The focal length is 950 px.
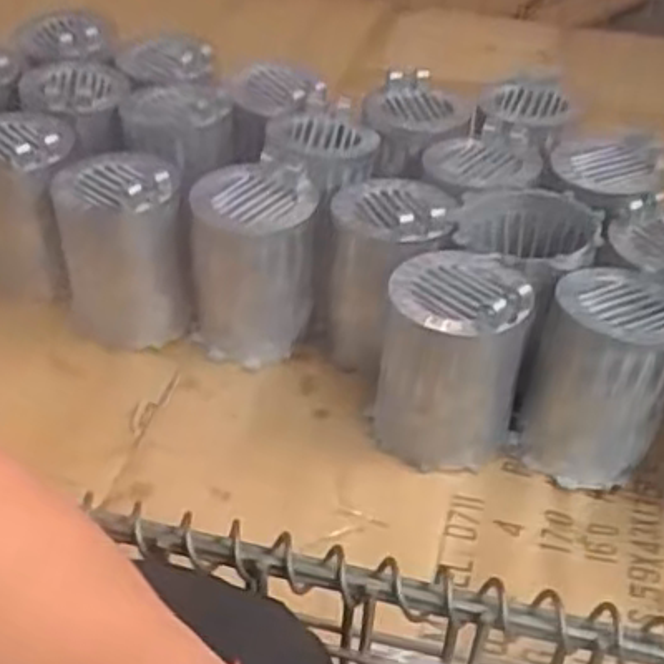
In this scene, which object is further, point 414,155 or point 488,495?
point 414,155

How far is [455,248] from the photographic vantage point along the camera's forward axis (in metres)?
0.613

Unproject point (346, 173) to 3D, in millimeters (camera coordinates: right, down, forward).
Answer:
(10, -114, 726)

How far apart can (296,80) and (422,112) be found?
108mm

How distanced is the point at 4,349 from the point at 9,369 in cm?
2.1

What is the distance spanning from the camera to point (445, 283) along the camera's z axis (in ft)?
1.970

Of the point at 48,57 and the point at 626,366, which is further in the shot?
the point at 48,57

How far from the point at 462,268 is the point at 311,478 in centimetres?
16.4

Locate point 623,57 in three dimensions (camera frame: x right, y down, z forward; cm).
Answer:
(36.5, -33.8, 125.1)

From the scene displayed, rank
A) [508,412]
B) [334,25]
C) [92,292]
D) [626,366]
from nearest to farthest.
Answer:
[626,366] → [508,412] → [92,292] → [334,25]

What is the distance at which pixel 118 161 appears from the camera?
0.691 m

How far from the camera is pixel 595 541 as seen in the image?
57.2cm

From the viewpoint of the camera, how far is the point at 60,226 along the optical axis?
0.676 metres

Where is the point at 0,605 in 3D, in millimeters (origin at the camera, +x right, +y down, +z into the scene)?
(-105, 86, 292)

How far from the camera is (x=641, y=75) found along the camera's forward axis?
1.260 metres

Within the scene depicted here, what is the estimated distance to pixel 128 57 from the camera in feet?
2.696

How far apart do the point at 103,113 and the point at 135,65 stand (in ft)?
0.257

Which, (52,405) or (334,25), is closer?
(52,405)

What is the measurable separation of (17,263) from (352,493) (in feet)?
1.043

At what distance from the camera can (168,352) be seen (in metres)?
0.697

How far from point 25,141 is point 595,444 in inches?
17.27

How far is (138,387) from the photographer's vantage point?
0.672 meters

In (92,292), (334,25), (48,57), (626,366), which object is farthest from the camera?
(334,25)
